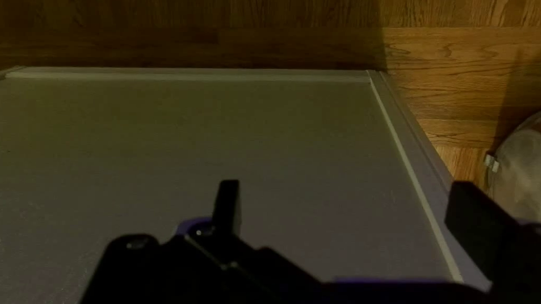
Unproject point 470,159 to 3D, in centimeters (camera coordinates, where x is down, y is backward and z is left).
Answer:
(2.9, -144.9, -75.7)

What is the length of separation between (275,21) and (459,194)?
49.83 inches

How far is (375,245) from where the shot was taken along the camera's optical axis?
0.47 meters

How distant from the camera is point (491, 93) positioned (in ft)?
4.42

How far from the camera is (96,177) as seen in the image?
0.65 m

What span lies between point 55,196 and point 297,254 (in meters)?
0.39

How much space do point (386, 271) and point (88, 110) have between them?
2.760ft

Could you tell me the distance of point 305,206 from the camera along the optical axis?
0.56 meters

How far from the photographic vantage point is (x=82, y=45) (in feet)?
4.74

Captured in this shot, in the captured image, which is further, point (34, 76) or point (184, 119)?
point (34, 76)

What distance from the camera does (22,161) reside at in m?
0.71

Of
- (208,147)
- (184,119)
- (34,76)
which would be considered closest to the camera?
(208,147)

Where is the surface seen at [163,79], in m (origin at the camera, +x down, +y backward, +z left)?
(-0.235, -1.258, 0.347)

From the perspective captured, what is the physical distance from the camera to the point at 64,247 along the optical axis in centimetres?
48.2

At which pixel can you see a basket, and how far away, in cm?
(528, 177), 119.7 cm

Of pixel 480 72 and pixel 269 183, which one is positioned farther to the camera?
pixel 480 72

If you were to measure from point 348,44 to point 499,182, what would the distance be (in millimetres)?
736

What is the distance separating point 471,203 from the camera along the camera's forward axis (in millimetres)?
141
